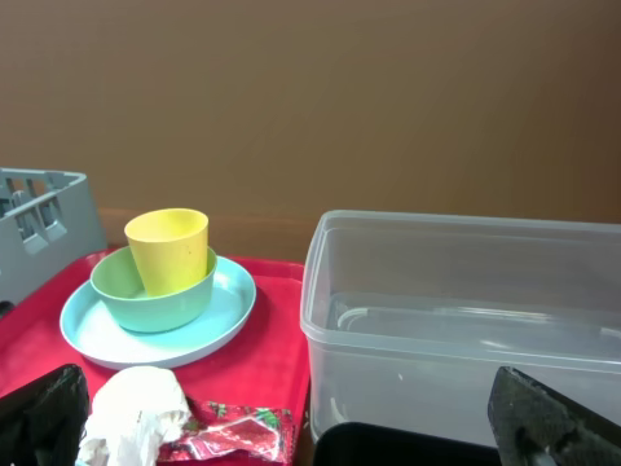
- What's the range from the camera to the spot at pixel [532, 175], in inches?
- Roughly 22.3 inches from the viewpoint.
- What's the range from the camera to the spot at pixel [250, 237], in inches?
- Roughly 22.7 inches from the viewpoint.
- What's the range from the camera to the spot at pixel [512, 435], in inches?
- Roughly 3.5 inches from the viewpoint.
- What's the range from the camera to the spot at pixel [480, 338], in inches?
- Roughly 15.2 inches from the viewpoint.
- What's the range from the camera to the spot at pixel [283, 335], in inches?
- Roughly 15.1 inches from the viewpoint.
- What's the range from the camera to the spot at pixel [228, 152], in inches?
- Roughly 24.1 inches from the viewpoint.
